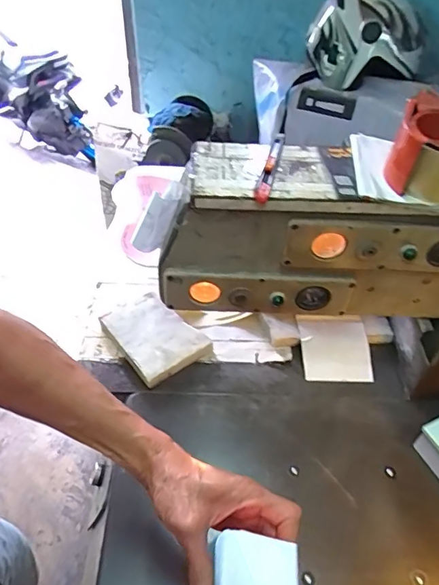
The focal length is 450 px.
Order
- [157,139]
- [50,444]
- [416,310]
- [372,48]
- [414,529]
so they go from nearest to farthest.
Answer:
[414,529], [416,310], [372,48], [157,139], [50,444]

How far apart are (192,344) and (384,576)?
1.197ft

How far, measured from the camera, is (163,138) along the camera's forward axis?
1.224 m

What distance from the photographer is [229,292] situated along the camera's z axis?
1.860 feet

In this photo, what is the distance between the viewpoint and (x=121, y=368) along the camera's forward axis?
0.653m

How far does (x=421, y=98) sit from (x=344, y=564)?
1.682 ft

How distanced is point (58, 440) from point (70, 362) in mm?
1234

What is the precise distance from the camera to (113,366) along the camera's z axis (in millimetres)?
655

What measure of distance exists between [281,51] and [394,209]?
124.5cm

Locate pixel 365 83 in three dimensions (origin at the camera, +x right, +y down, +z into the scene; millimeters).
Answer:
(336, -483, 1040)

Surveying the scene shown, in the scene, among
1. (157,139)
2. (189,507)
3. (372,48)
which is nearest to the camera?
(189,507)

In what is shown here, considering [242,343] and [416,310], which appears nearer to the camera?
[416,310]

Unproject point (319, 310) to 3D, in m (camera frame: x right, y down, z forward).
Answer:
(0.131, 0.023, 0.588)

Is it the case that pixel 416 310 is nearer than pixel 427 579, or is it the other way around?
pixel 427 579

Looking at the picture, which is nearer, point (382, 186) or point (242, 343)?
point (382, 186)

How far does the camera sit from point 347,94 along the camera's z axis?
104.0cm

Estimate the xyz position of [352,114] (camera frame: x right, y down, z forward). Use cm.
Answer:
(31.5, -42.3, 107.0)

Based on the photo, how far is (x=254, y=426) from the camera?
609 mm

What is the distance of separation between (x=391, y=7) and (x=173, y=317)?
0.877 metres

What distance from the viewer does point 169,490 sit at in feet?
1.244

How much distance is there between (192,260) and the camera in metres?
0.543

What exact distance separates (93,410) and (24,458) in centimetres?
128.2

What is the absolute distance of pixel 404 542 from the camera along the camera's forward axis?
0.507m
